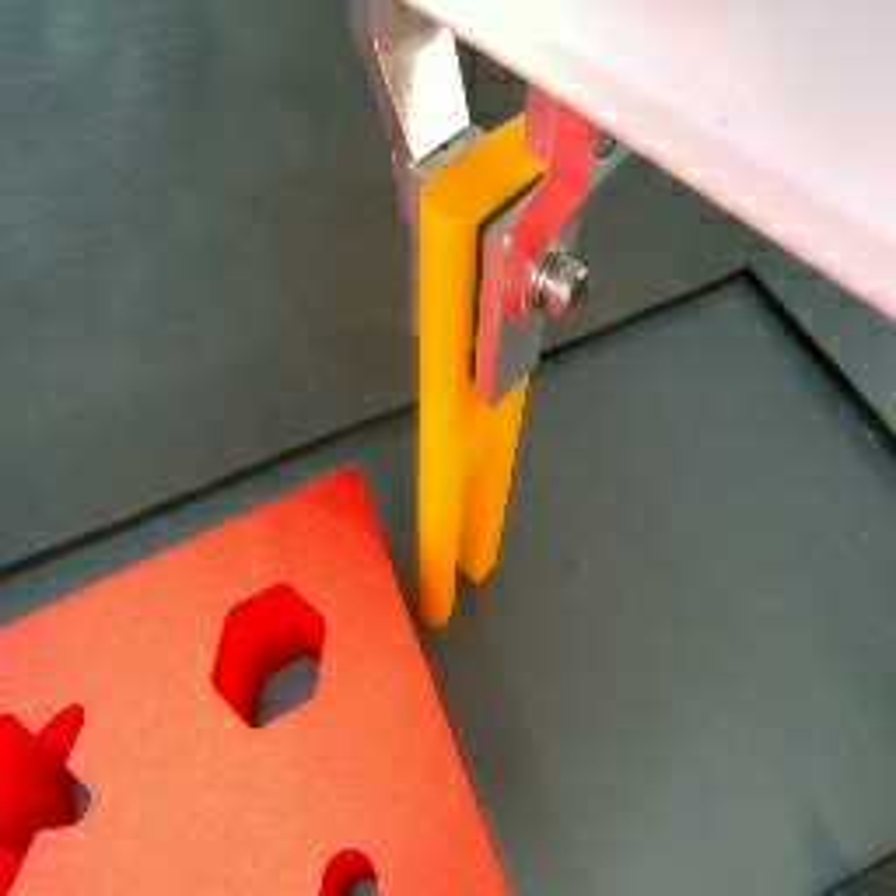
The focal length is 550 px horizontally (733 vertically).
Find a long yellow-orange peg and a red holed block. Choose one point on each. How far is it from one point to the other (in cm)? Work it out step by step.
Long yellow-orange peg: at (467, 446), depth ~ 17.0 cm
Red holed block: at (169, 659), depth ~ 17.0 cm
Difference in the image plane ~ 10.5 cm
Depth difference = 17.0 - 17.0 = 0.0 cm
Distance = sqrt(difference in the image plane**2 + depth difference**2) = sqrt(10.5**2 + 0.0**2) = 10.5 cm
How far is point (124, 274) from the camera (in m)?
0.228
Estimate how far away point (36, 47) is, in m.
0.208
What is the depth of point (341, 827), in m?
0.150
